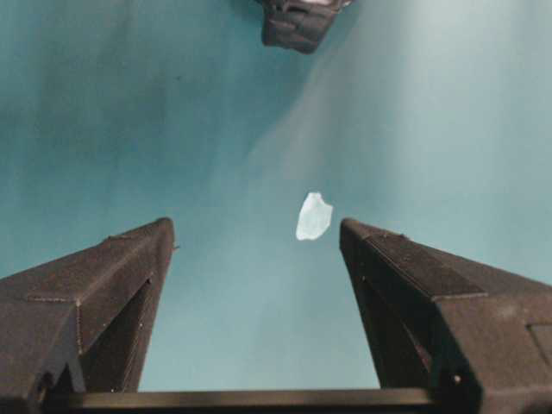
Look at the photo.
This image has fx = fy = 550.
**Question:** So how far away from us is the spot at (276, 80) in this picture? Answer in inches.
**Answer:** That's 8.0 inches.

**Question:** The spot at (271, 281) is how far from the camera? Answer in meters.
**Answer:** About 0.192 meters.

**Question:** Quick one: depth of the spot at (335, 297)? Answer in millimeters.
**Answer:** Roughly 192 millimeters from the viewpoint.

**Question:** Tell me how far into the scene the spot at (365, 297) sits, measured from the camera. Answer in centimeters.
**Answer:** Approximately 14.6 centimeters.

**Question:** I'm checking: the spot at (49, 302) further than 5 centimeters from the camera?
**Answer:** yes

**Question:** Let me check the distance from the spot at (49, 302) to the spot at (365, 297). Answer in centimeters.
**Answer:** About 8.3 centimeters, straight-line.

